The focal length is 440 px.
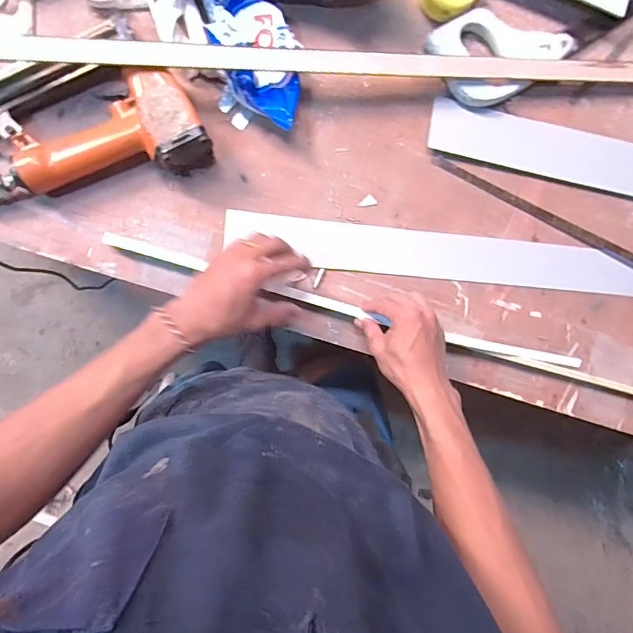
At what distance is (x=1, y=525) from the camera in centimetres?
31.1

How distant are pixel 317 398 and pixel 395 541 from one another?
194 millimetres

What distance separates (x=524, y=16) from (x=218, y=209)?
17.24 inches

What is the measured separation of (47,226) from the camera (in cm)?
48.2

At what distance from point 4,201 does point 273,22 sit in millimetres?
350

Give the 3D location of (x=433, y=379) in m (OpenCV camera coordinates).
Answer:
(0.115, 0.063, 0.442)

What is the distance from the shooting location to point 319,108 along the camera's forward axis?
525 mm

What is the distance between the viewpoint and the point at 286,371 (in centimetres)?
138.7

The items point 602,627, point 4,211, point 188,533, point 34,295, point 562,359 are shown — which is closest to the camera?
point 188,533

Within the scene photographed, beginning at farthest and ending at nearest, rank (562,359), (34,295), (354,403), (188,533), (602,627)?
(602,627)
(34,295)
(354,403)
(562,359)
(188,533)

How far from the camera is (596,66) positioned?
548 mm

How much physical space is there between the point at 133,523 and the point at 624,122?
70.1cm

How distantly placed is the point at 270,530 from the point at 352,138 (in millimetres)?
442

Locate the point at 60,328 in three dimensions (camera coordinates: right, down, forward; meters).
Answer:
(-0.770, 0.036, 1.298)

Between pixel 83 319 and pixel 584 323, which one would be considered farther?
pixel 83 319

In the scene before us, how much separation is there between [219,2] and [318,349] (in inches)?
39.32

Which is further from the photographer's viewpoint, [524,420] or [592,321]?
[524,420]

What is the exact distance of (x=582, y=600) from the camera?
60.46 inches

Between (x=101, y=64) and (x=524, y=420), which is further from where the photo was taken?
(x=524, y=420)

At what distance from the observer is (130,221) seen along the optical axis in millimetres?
492

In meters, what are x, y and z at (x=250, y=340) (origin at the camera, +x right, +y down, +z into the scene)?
(-0.202, 0.073, 1.331)

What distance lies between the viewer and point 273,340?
136.3 centimetres

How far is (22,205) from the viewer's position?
0.477 m
